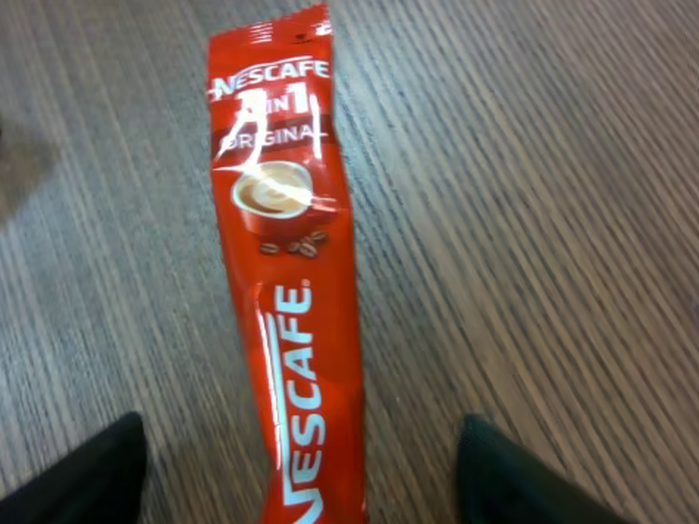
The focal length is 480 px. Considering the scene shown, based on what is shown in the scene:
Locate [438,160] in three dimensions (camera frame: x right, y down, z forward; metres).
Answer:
(0.021, -0.025, 0.119)

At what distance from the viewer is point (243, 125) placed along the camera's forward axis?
0.115 m

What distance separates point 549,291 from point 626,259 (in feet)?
0.062

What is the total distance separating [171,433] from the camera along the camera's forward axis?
0.338 feet

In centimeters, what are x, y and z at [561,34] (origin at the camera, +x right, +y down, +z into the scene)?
(5.4, -5.8, 12.7)

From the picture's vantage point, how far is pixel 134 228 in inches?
4.53

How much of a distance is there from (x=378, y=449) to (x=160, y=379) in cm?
5.1

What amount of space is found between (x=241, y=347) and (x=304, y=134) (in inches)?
2.08

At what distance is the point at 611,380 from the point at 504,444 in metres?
0.039

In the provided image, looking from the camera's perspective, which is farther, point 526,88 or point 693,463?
point 526,88

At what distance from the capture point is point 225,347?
10.8 centimetres

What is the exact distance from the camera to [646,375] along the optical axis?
0.106 m

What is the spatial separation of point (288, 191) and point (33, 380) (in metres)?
0.076

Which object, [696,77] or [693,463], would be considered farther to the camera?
[696,77]

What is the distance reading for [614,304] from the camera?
0.110 meters

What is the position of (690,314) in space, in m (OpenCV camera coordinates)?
(0.073, 0.011, 0.109)

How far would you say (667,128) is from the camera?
4.73 inches

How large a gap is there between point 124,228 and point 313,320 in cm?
5.8

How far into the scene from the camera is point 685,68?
124 mm

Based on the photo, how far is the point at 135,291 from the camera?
0.364 feet
